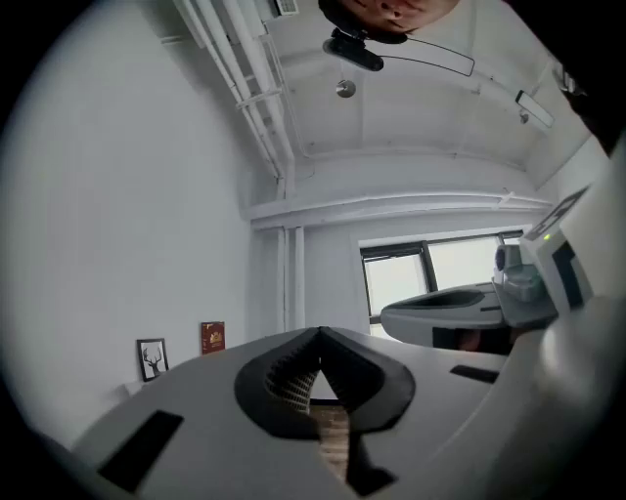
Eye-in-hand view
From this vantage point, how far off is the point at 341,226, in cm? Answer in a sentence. The distance between the lens and the point at 341,226 is 181.2 centimeters.
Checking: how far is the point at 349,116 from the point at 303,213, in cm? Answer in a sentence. The distance separating the point at 349,116 and the point at 303,213 is roughly 172.2 centimeters.
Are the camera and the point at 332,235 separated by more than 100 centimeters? Yep
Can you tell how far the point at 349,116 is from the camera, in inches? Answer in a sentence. The point at 349,116 sits 67.0 inches from the camera.
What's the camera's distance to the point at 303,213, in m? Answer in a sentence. From the lens, the point at 303,213 is about 1.567 meters away.
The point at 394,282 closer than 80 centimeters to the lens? Nope
